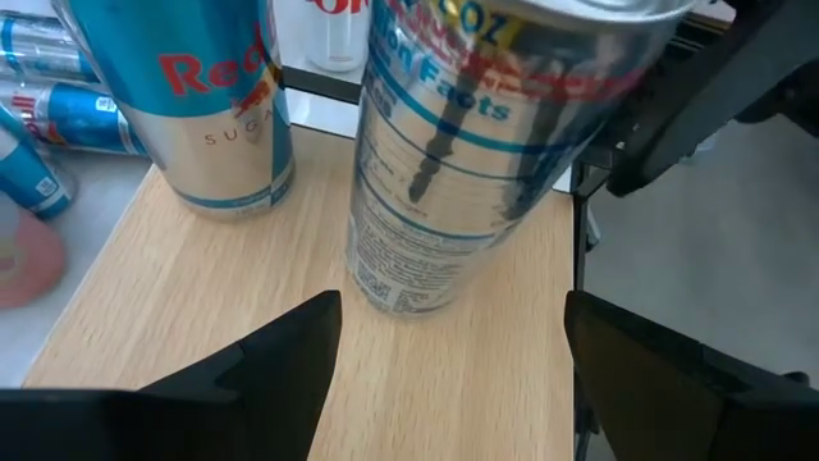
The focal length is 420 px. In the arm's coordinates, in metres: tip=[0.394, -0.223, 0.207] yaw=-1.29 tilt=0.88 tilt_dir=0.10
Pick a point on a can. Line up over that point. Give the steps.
Can: pixel (475, 167)
Where the gripper would land: (407, 358)
Error right in the image ≈ -0.005 m, after correcting for the viewing angle (in raw pixels, the point is right of the landing spot)
Error up in the image ≈ 0.015 m
Image right, in the arm's axes = (cos(yaw), sin(yaw)) = (cos(-1.29), sin(-1.29)) = (0.277, -0.961)
Image up, in the arm's axes = (-sin(yaw), cos(yaw)) = (0.961, 0.277)
Move = error right · image right + error up · image up = -0.005 · (0.277, -0.961) + 0.015 · (0.961, 0.277) = (0.013, 0.009) m
New position = tip + move = (0.394, -0.223) + (0.013, 0.009) = (0.407, -0.214) m
Length of the move = √(0.013² + 0.009²) = 0.016 m
Lined up before the move (within 0.02 m)? 0.016 < 0.02, so yes
